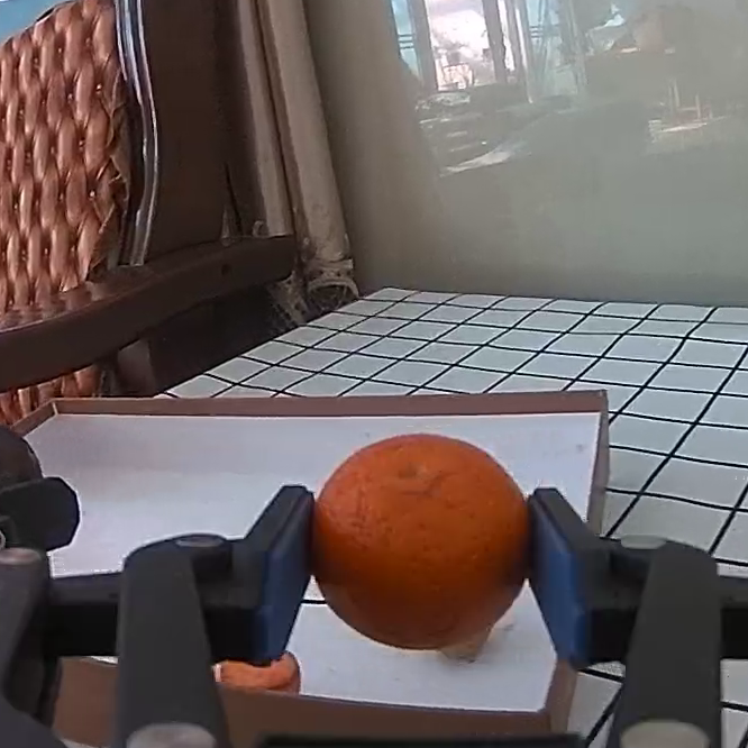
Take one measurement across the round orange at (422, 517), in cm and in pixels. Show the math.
True span ≈ 3.4 cm
Edges: (409, 650), (431, 434)
Span in the image = √((431 - 409)² + (650 - 434)²) = 217 px
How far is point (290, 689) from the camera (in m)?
0.250
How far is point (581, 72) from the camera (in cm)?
65.8
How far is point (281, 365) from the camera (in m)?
0.631
